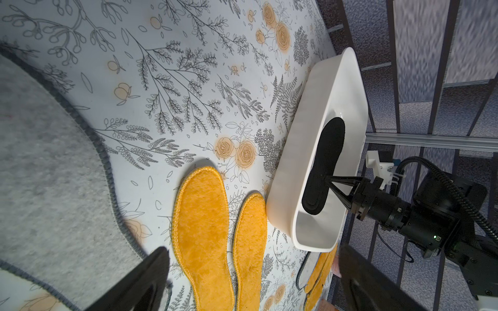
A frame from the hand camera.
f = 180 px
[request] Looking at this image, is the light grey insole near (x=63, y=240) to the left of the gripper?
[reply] yes
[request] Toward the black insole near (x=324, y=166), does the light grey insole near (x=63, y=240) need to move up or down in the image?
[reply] up
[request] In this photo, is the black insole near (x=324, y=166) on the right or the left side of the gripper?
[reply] right
